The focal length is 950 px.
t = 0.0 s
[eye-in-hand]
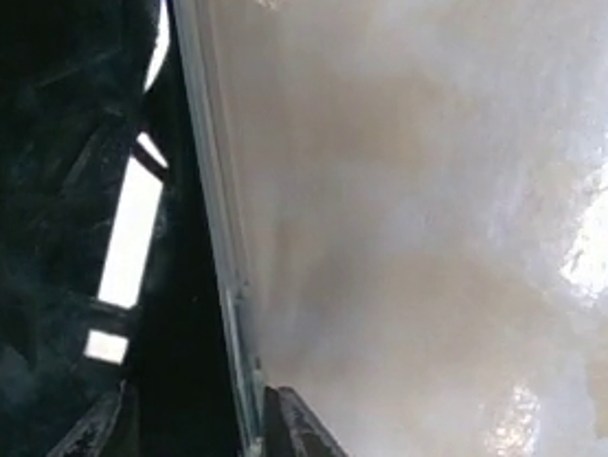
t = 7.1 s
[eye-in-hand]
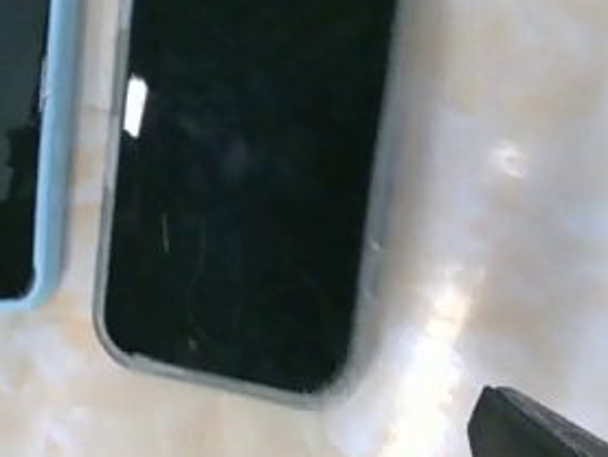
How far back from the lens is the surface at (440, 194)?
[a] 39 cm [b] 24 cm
b
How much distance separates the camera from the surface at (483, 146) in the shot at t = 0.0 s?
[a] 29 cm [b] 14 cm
b
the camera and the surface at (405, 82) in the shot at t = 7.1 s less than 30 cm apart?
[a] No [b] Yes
b
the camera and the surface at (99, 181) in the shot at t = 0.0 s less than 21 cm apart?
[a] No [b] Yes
b
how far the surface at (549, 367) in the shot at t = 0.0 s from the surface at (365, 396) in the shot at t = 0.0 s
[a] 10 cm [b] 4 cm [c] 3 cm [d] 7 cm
c
